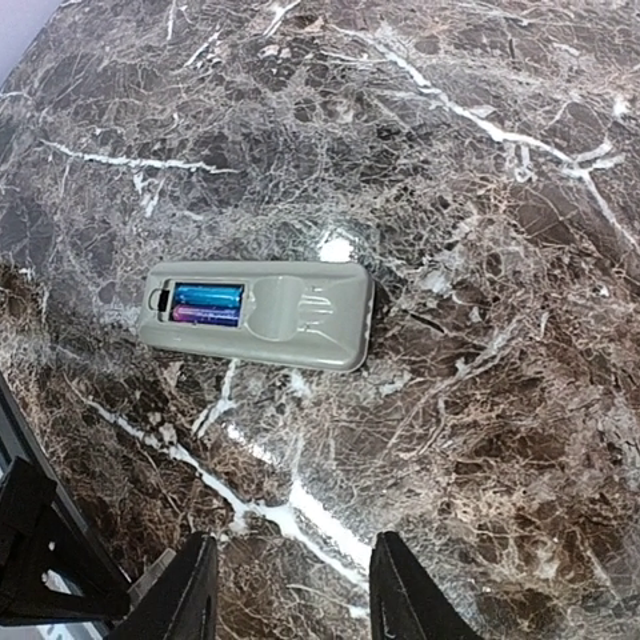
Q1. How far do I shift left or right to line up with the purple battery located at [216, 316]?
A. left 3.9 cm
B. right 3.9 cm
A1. A

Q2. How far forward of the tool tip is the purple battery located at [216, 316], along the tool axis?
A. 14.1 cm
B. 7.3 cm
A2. A

